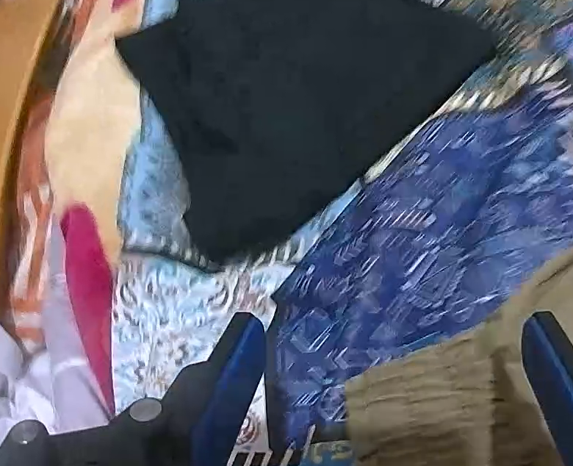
From the camera, how far is the spot at pixel [341, 350]?
(A) 196mm
(B) 94mm
(C) 410mm
(D) 858mm
(A)
In terms of distance to the camera, which is greater: the spot at pixel [303, 395] or the spot at pixel [556, 341]?
(A) the spot at pixel [303, 395]
(B) the spot at pixel [556, 341]
(A)
Need depth of the spot at pixel [496, 79] from the camera.
(A) 134mm
(B) 37mm
(C) 258mm
(D) 70mm
(C)
Camera-to-spot at pixel [74, 425] range?
(A) 24mm
(B) 251mm
(C) 53mm
(D) 115mm
(B)
Looking at this photo, is the spot at pixel [549, 271] or the spot at pixel [394, 120] farther from where the picture was taken?
(A) the spot at pixel [549, 271]
(B) the spot at pixel [394, 120]
(B)
